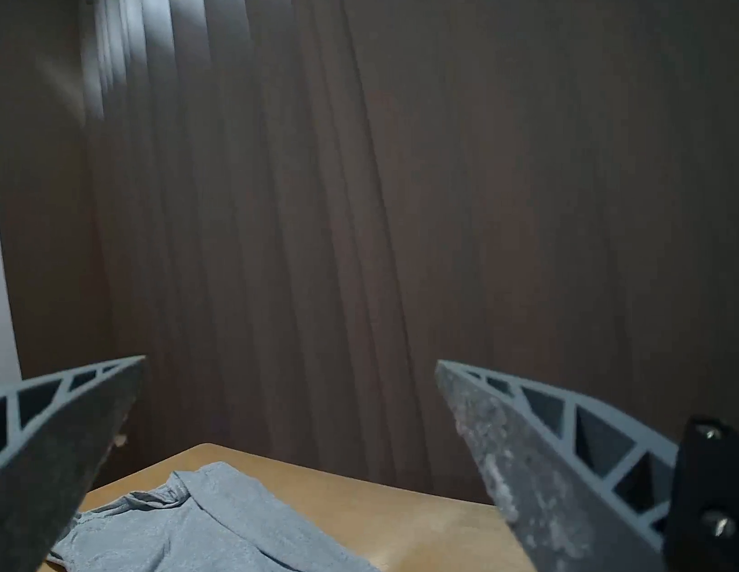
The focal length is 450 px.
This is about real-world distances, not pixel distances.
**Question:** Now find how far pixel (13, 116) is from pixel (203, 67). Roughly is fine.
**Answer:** 1.3 m

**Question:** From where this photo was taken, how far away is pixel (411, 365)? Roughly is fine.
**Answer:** 1.1 m

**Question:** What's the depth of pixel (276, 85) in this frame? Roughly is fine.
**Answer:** 1.2 m

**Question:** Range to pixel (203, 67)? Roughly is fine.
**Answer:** 1.4 m

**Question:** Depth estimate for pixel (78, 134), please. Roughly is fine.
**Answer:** 2.1 m

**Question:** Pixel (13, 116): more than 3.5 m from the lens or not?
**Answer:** no

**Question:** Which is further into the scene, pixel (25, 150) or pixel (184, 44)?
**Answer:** pixel (25, 150)

